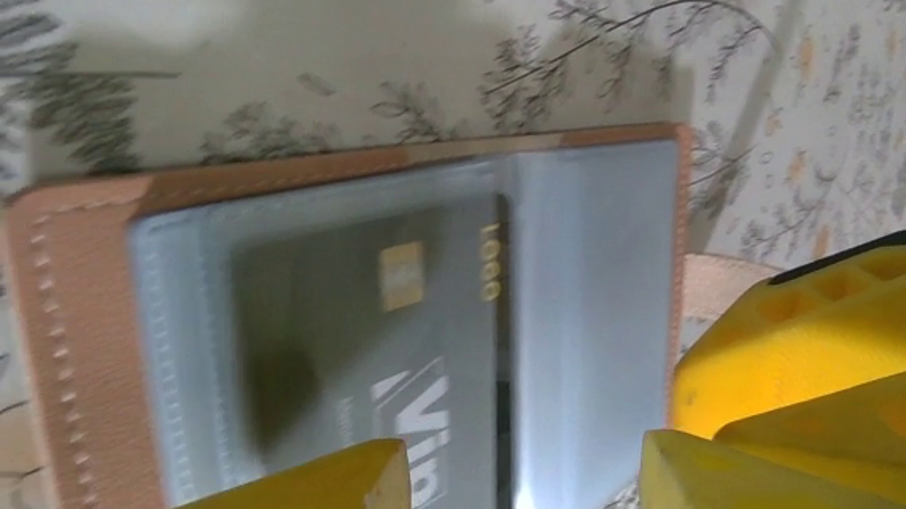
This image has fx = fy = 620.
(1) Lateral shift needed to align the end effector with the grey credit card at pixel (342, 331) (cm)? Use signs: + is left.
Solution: 3
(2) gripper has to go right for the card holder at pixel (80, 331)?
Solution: no
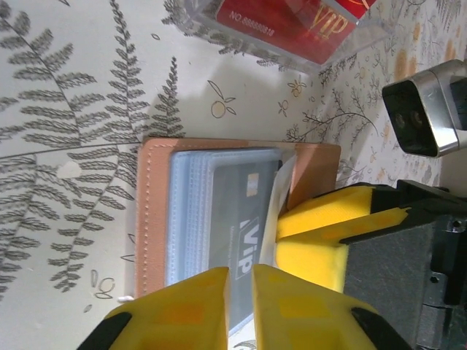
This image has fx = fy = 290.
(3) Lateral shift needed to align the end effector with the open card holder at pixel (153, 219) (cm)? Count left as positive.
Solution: 3
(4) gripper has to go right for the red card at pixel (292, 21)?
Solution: yes
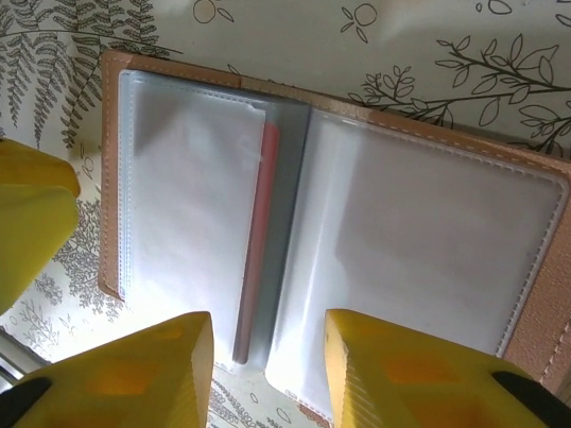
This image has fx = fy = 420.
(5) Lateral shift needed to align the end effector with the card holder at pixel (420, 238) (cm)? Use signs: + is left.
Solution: -4
